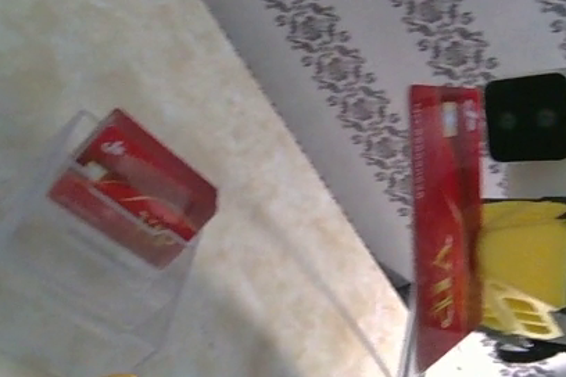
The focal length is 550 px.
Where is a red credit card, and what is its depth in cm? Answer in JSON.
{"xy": [444, 112], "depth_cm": 17.1}
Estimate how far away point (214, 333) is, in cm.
41.1
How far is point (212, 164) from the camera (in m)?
0.506
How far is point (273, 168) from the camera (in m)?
0.596
